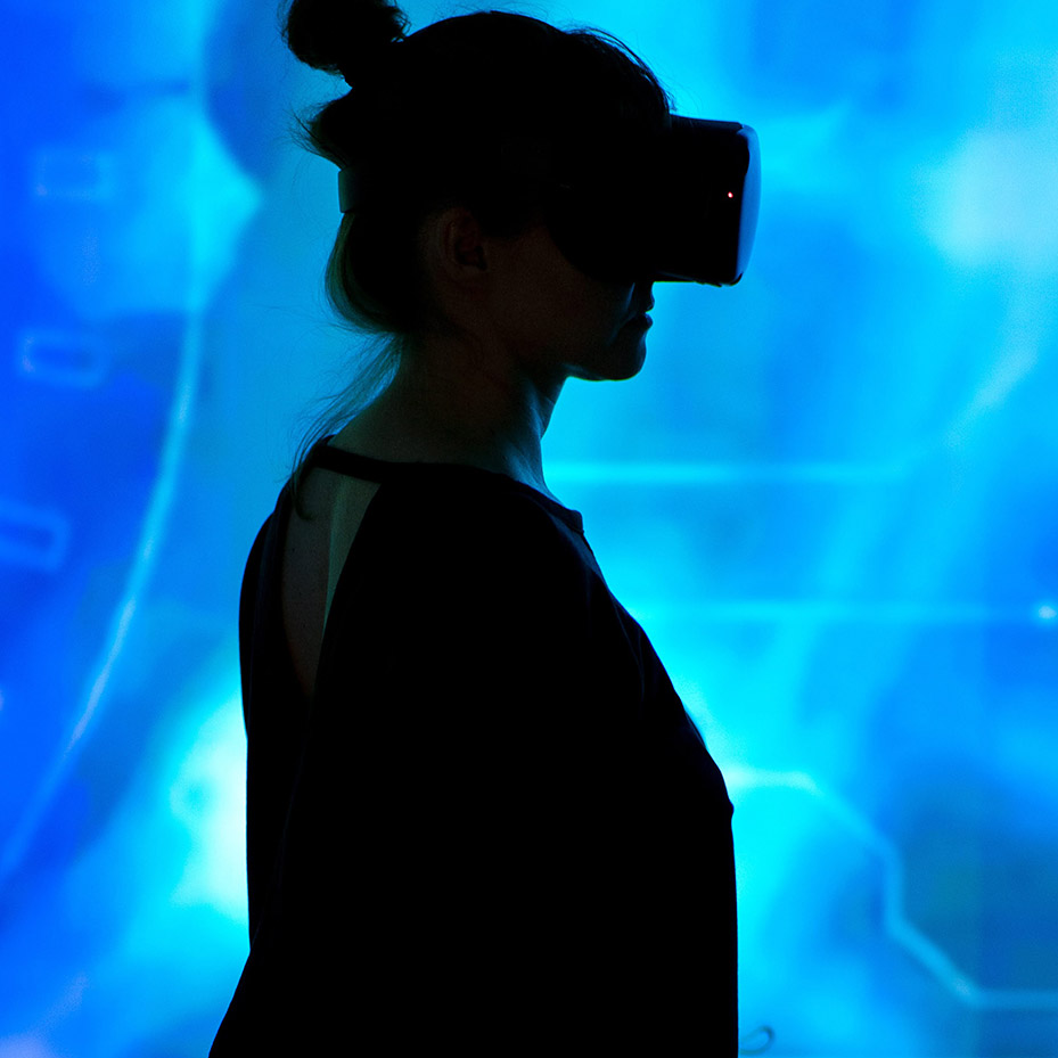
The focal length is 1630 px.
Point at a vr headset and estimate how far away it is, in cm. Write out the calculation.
Pixel: (640, 203)
Opposite edges: (337, 188), (757, 206)
Size in pixels = √((757 - 337)² + (206 - 188)²) = 420 px
Physical size ≈ 27.5 cm
Depth = focal length × physical size / size in pixels = 1630 × 27.5 / 420 = 106.7 cm
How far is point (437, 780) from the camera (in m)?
0.867
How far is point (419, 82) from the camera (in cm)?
101.1
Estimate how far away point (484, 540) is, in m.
0.895
